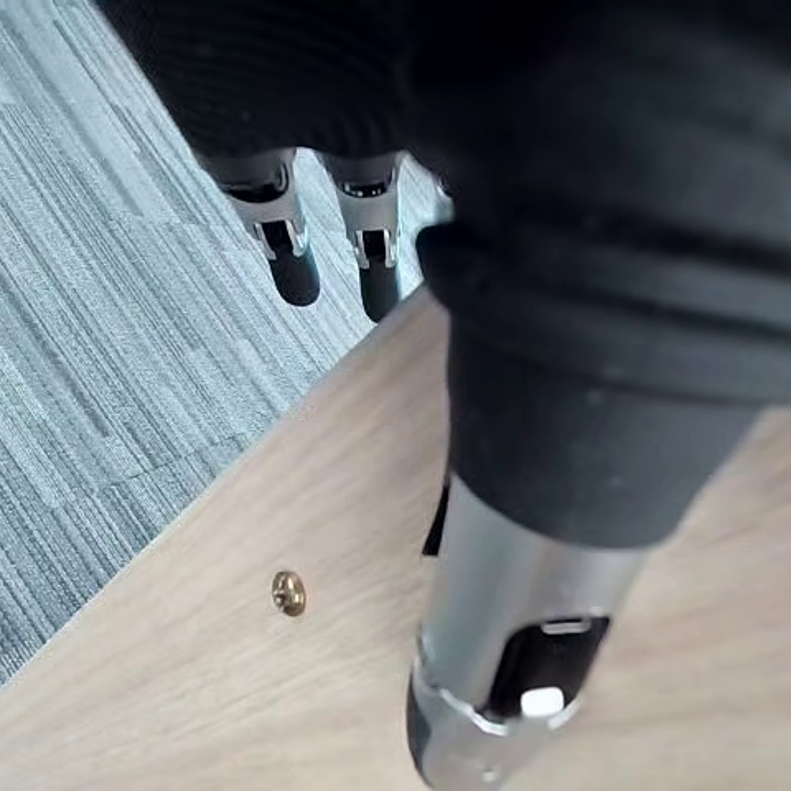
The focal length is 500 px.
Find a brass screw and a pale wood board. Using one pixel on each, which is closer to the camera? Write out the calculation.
Brass screw: pixel (287, 589), depth ≈ 11.7 cm
Pale wood board: pixel (775, 658), depth ≈ 7.1 cm
Compare the depths: 7.1 < 11.7
Closer: pale wood board
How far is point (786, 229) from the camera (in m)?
0.04
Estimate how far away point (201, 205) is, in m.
1.15
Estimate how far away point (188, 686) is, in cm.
14.8
